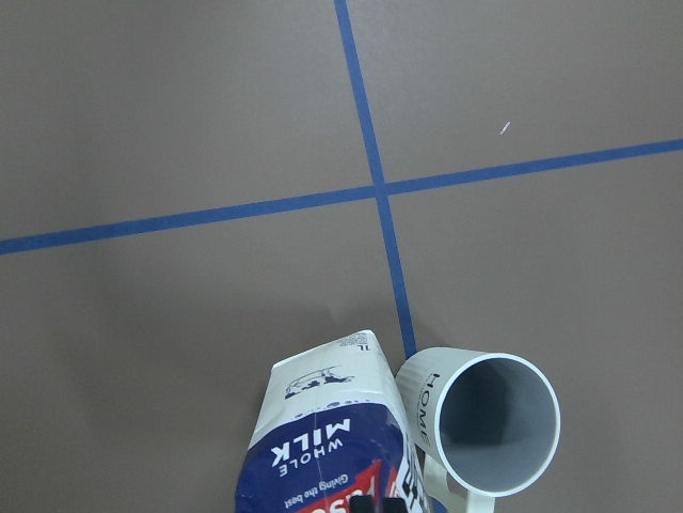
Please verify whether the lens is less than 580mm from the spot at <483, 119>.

Yes.

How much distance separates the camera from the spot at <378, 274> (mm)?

Estimated at 385mm.

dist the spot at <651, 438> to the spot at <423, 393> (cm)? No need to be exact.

My estimate is 24cm.

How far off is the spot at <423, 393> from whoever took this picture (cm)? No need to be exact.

Approximately 31cm.

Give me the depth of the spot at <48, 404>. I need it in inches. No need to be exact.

13in.

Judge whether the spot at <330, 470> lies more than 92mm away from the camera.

Yes.

